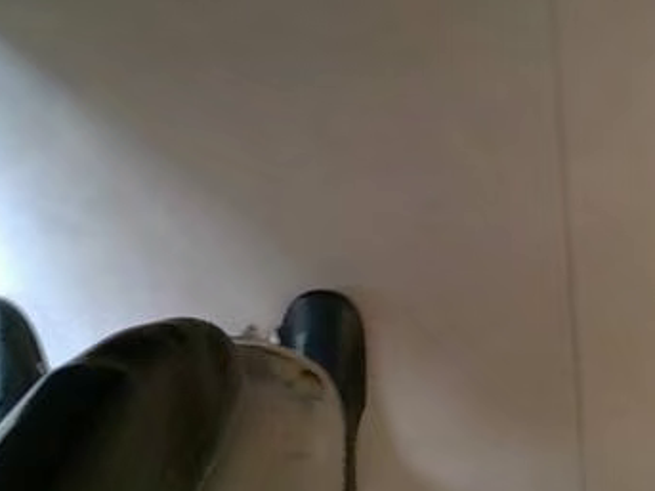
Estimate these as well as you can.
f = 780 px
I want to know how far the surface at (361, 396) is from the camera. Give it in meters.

0.642 m.

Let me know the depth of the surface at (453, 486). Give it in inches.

25.2 in.

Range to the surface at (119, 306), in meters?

0.669 m.

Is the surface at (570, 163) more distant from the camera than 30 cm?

Yes.

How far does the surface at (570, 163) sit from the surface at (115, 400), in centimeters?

60.0 cm.

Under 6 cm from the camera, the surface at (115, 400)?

No.

